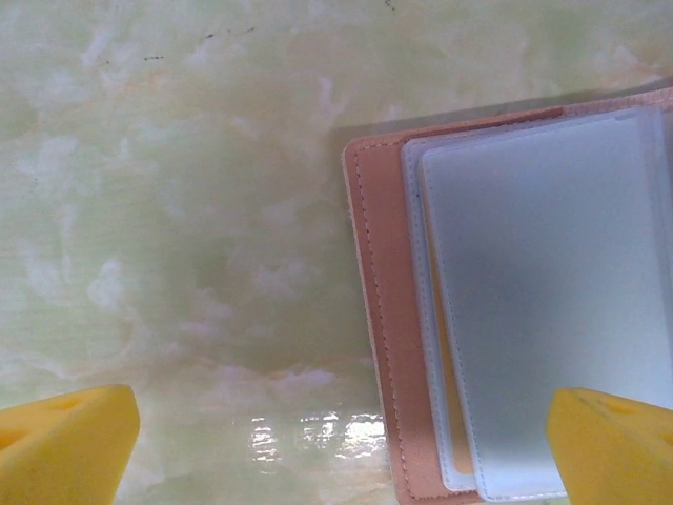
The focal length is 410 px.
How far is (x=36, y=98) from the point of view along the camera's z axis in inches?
4.62

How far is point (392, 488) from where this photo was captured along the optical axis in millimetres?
122

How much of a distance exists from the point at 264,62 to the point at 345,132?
0.030m

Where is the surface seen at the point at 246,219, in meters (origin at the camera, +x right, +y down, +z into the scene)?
(-0.026, -0.009, 0.118)

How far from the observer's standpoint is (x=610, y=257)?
10.6 centimetres

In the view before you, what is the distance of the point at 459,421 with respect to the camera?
11.4 centimetres

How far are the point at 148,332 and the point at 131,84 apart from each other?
7.1 centimetres

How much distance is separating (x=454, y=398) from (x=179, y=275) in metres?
0.085

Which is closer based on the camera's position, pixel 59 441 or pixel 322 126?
pixel 59 441

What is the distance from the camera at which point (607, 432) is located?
72 millimetres

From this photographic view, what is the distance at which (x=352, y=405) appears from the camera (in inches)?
4.73

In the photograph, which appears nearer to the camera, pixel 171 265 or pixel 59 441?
pixel 59 441

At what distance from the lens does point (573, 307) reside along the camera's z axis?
108 millimetres

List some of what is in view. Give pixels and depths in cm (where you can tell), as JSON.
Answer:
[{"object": "worktop", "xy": [189, 210], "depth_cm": 11.8}, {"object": "clear pockets", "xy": [547, 295]}]

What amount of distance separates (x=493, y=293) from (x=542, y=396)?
0.032 m

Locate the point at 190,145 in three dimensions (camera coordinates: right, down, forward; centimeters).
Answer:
(-4.1, -3.0, 11.7)

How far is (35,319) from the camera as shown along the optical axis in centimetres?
12.2
